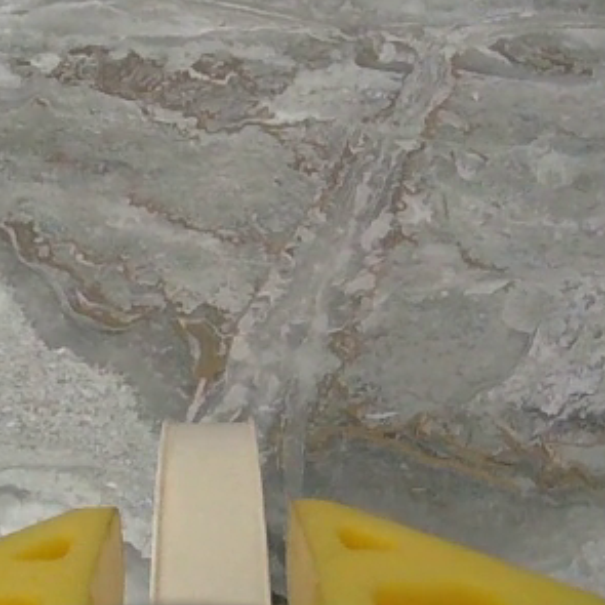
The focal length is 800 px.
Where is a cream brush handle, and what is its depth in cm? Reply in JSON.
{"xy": [212, 511], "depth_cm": 16.6}
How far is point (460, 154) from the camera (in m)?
0.307
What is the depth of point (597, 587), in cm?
22.0
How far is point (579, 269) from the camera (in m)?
0.270
